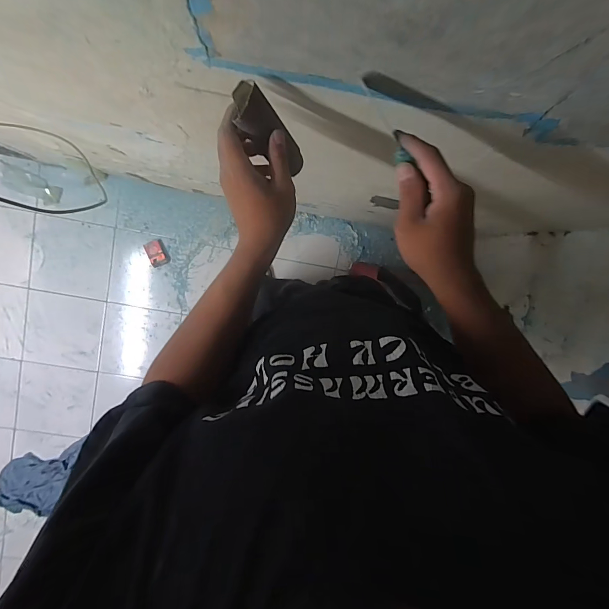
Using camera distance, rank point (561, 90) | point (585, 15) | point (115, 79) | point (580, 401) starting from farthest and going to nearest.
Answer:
point (580, 401), point (115, 79), point (561, 90), point (585, 15)

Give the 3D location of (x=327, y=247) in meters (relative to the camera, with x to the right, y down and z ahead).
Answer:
(0.097, -0.242, 1.524)

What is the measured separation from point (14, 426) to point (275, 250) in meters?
1.646

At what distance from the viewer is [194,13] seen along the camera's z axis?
11.43 inches

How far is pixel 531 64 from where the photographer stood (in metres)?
0.284

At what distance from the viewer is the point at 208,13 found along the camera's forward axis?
29.0 centimetres

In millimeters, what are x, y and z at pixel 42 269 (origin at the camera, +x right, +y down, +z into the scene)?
(-1053, -141, 1442)

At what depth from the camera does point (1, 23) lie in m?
0.376

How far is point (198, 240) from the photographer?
4.849 feet

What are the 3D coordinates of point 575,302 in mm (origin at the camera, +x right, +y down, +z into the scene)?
(640, -5, 849)

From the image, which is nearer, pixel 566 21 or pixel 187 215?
pixel 566 21

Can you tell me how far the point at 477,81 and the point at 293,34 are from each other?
16.9 centimetres

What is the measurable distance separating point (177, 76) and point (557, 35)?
0.363m

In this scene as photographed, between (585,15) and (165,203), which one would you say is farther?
(165,203)

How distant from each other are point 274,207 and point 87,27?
24.2 centimetres

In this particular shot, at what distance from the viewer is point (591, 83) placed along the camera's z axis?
0.290 meters

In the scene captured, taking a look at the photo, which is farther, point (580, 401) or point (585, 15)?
point (580, 401)

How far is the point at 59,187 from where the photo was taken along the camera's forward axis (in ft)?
4.676

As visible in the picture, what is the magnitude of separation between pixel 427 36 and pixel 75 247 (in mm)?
1535

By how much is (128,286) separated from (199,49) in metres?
1.296

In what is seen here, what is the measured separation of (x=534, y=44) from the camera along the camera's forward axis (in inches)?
10.24

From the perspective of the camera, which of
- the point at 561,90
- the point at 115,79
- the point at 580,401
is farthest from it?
the point at 580,401

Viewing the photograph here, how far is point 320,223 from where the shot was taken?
1497mm
